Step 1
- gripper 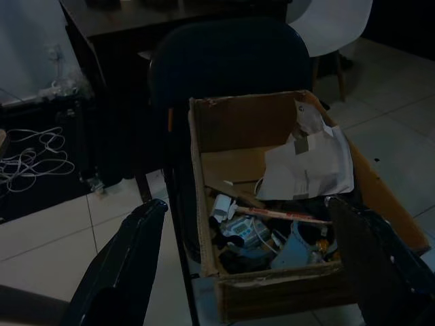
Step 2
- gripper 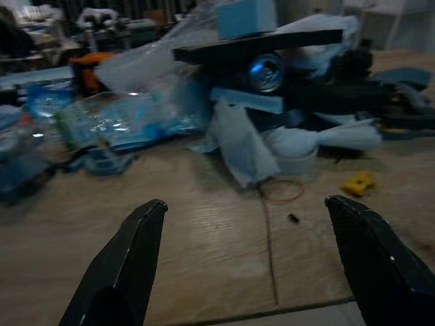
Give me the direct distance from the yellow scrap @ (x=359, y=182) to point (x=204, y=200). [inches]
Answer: about 7.2 inches
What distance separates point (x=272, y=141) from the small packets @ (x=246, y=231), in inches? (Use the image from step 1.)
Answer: about 12.7 inches
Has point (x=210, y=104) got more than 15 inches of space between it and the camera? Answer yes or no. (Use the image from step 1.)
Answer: yes
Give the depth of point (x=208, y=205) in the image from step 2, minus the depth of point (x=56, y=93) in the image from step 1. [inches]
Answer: -46.1 inches
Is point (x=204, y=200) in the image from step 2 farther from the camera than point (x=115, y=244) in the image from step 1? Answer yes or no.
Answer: yes
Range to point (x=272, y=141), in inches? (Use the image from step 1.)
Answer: about 31.8 inches
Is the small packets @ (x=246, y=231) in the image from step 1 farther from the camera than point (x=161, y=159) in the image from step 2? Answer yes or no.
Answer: yes
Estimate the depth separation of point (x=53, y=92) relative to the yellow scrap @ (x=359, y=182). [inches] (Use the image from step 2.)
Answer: about 7.2 inches
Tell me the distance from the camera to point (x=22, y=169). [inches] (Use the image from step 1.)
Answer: about 51.5 inches
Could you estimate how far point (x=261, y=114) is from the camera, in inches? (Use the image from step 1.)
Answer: about 29.0 inches
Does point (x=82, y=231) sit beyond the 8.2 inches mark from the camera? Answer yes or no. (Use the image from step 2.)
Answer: yes
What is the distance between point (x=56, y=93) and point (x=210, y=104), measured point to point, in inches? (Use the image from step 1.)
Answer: about 47.2 inches
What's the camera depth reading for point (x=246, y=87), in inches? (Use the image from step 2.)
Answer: about 16.1 inches
